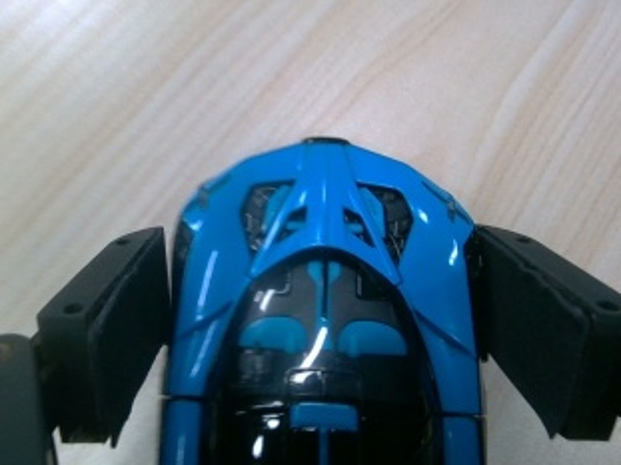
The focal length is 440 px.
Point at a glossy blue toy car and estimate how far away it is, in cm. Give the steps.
Position in the image: (324, 362)
Edges: (175, 299), (469, 301)
Size in the image = √((469 - 175)² + (301 - 299)²) = 294 px
Real size ≈ 5.4 cm
Distance from the camera = focal length · real size / size in the image = 440 · 5.4 / 294 = 8.1 cm
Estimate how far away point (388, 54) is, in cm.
13.3
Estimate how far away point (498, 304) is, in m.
0.08
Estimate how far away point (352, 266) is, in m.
0.08
